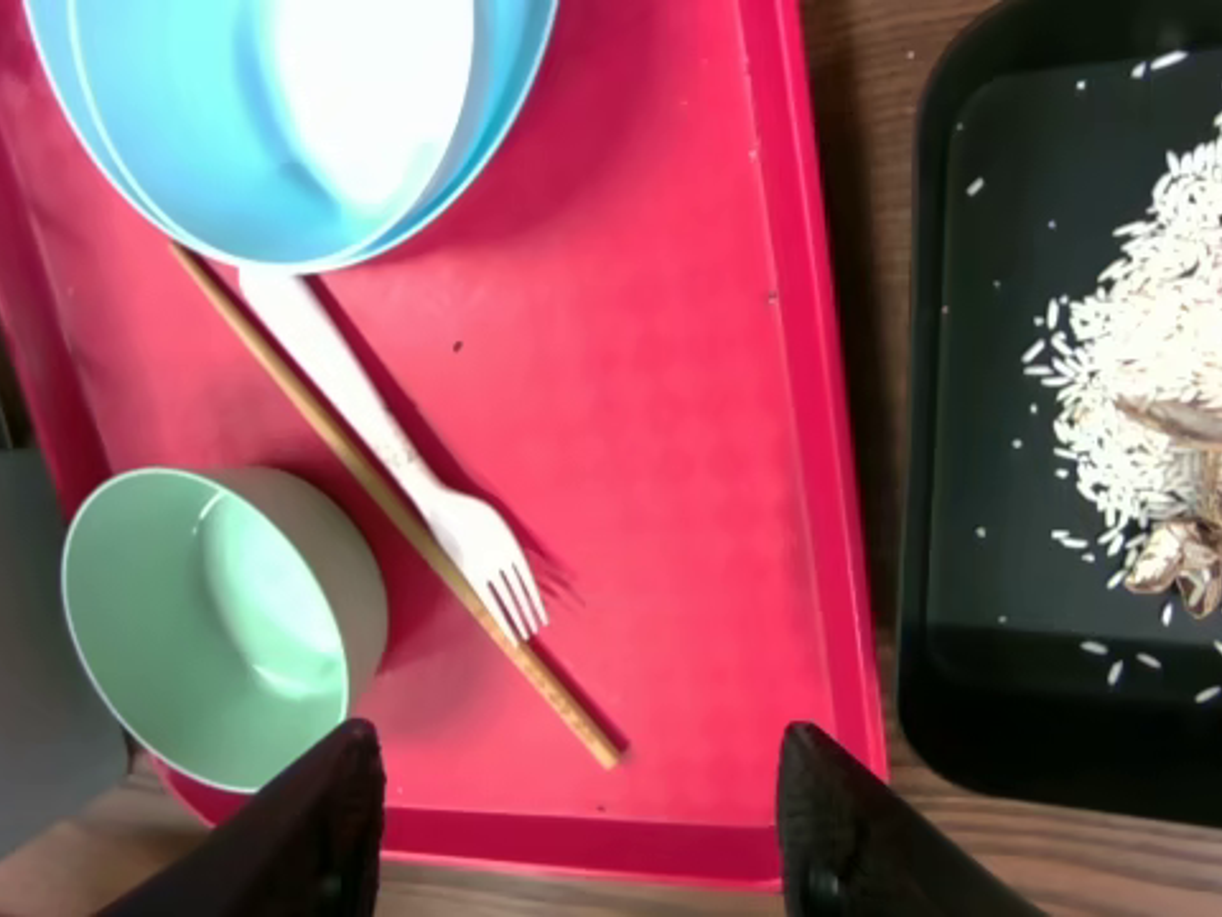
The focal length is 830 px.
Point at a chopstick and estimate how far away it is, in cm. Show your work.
Location: (357, 459)
Opposite edges: (173, 244), (615, 764)
Apparent span = √((615 - 173)² + (764 - 244)²) = 682 px
Actual span ≈ 23.8 cm
Depth = focal length · actual span / apparent span = 830 · 23.8 / 682 = 29.0 cm
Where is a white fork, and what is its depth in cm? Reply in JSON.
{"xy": [474, 536], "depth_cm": 27.8}
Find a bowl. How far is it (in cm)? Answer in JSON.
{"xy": [220, 582], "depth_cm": 32.7}
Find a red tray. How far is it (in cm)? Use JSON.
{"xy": [594, 329], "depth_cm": 25.0}
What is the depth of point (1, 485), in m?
0.33
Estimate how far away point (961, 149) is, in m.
0.20
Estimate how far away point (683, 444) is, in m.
0.25
